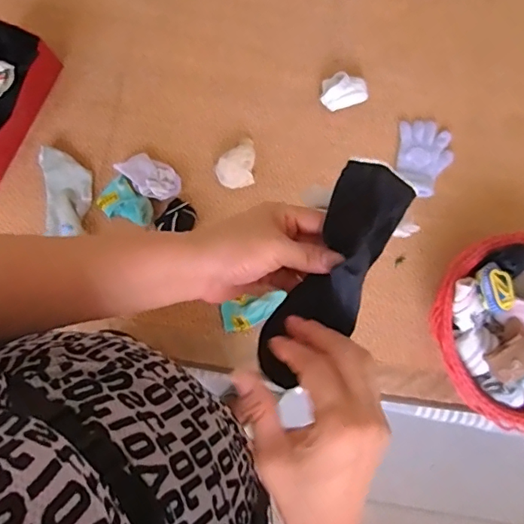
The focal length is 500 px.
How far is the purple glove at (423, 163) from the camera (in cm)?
89.0
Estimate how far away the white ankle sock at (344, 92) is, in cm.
91.5
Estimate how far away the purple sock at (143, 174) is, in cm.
87.9
